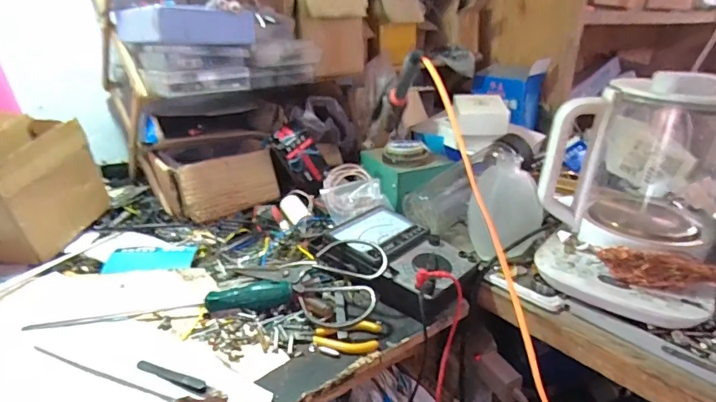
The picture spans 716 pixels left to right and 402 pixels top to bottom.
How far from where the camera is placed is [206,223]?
65.0 centimetres

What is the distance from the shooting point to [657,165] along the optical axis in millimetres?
613

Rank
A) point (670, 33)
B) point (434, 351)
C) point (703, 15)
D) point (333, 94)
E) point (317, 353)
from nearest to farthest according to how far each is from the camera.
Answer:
point (317, 353), point (434, 351), point (333, 94), point (703, 15), point (670, 33)

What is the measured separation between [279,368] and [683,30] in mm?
1580

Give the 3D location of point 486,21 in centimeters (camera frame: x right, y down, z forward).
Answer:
(29.4, -41.2, 104.7)

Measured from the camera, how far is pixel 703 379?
396mm

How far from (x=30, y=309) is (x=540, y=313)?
572 mm

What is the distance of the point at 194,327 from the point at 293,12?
485 mm

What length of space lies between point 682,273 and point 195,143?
66.4 centimetres

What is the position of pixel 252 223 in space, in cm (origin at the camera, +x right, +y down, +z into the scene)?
(-15.2, 3.3, 65.7)

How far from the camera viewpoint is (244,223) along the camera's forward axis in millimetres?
653

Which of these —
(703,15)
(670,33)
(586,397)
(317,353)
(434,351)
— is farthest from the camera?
(670,33)

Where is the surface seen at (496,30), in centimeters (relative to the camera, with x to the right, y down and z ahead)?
(31.6, -38.8, 104.0)

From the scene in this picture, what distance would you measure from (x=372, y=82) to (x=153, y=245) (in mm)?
466

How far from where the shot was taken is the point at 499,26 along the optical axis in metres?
1.034

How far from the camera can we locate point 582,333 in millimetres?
462

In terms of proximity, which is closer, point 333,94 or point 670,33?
point 333,94

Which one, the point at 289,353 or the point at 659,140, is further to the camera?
the point at 659,140

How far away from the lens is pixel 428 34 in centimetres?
100.1

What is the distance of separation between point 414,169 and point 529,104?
0.448 meters

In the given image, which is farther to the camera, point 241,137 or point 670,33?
point 670,33

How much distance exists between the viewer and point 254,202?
70.4cm

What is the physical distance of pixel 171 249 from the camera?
1.983 ft
